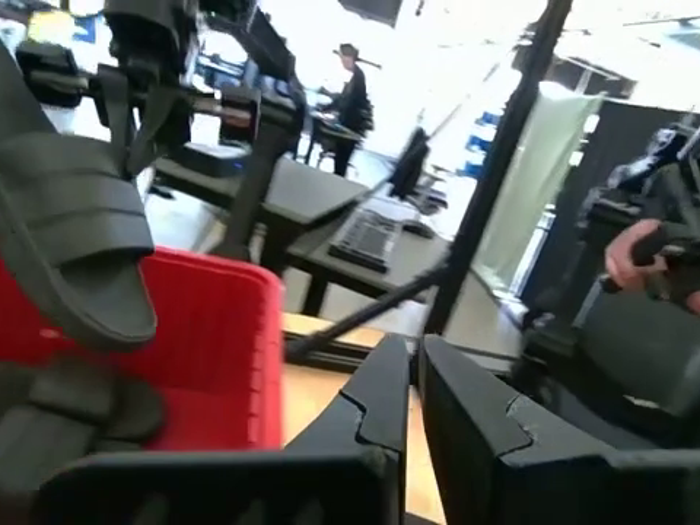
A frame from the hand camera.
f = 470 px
**Question:** Find the distance between the spot at (40, 145) and the camera. Roughly is fine. Reply in plain English.
**Answer:** Seen from the camera, the spot at (40, 145) lies at a depth of 327 millimeters.

**Question:** Estimate how far the spot at (620, 430) lies from the spot at (387, 420) in the physical scene. Roughly is fine. Reply in plain English.
**Answer:** The spot at (387, 420) and the spot at (620, 430) sit about 1699 millimeters from each other.

**Question:** Please tell me the depth of the spot at (521, 255) as seen from the camera. Roughly is fine. Reply in plain English.
**Answer:** Seen from the camera, the spot at (521, 255) lies at a depth of 3795 millimeters.

**Question:** is the spot at (188, 439) further away than 1000 millimeters from cam
**Answer:** No.

**Question:** What is the range offset of the spot at (133, 206) behind the spot at (387, 420)? Roughly is fine. Reply in plain English.
**Answer:** The spot at (133, 206) sits deeper in the scene than the spot at (387, 420), by 303 millimeters.

**Question:** the spot at (620, 430) further than 2700 millimeters from cam
**Answer:** No.

**Question:** How far is the spot at (40, 145) away from the spot at (521, 255)? Roughly is fine. Reply in plain English.
**Answer:** The 3D distance between the spot at (40, 145) and the spot at (521, 255) comes to 3824 millimeters.

